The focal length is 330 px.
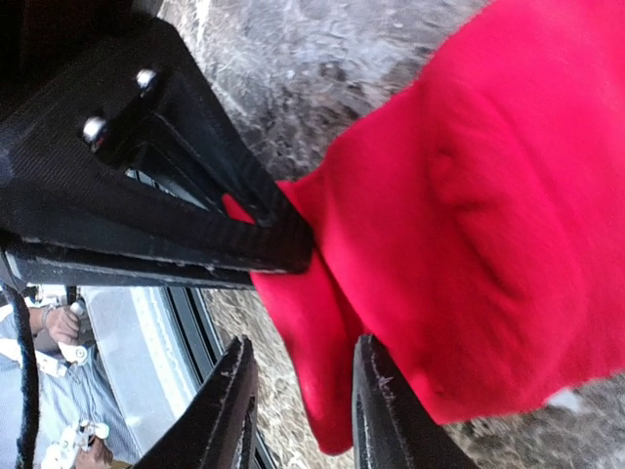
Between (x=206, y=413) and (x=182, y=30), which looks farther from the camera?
(x=182, y=30)

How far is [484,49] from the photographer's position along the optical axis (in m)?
0.047

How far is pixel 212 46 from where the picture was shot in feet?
0.427

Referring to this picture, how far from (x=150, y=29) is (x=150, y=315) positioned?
200mm

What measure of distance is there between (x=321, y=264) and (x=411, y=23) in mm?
68

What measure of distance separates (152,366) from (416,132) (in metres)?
0.267

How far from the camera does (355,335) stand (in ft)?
0.291

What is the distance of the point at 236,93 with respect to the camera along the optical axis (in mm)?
120

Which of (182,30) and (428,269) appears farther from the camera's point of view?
(182,30)

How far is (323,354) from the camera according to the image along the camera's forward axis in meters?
0.086

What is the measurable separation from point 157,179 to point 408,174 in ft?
0.243

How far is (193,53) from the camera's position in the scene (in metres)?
0.143

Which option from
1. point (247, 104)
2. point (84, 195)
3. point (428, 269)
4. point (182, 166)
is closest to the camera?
point (84, 195)

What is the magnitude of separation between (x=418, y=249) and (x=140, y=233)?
2.27 inches

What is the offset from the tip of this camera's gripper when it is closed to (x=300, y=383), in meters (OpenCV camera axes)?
(-0.002, 0.011, 0.007)

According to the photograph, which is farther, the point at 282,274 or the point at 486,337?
the point at 282,274

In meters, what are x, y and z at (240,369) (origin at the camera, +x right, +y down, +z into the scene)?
(-0.013, 0.027, 0.064)

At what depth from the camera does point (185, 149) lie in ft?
0.284

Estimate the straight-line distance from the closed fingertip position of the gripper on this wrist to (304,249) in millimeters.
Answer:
28

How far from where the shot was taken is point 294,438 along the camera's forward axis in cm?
12.5

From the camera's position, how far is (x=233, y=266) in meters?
0.077

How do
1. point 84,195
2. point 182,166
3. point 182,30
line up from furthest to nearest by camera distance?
point 182,30, point 182,166, point 84,195

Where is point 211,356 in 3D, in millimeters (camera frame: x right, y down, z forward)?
(-49, 65, 167)

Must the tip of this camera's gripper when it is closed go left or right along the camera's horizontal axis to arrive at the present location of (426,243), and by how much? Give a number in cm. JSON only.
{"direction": "right", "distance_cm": 2.6}

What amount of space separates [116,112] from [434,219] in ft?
0.225

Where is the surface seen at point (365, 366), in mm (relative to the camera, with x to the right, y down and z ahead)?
(13, 28, 67)

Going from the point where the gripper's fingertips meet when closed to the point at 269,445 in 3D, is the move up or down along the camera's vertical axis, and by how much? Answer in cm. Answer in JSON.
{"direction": "down", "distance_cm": 7.2}
